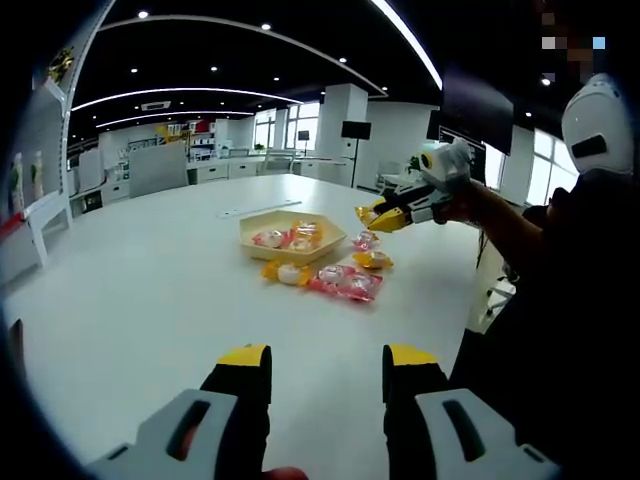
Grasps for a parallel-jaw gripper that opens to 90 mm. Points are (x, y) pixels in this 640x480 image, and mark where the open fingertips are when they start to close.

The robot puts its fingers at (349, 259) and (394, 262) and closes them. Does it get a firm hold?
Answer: Yes

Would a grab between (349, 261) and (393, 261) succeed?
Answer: Yes

